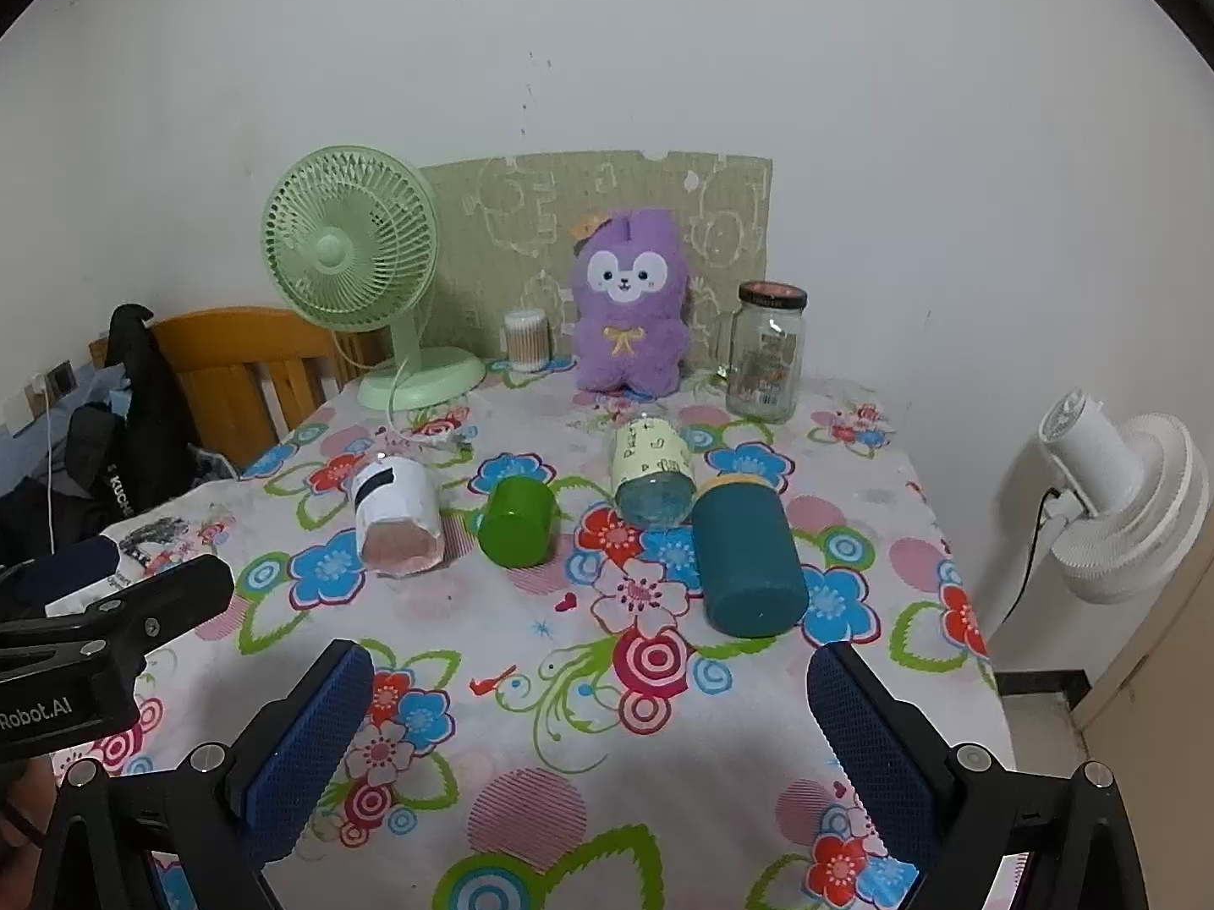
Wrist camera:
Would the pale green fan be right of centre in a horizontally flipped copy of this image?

Yes.

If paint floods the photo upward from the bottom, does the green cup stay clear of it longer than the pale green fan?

No.

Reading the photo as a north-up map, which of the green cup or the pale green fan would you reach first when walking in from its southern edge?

The green cup.

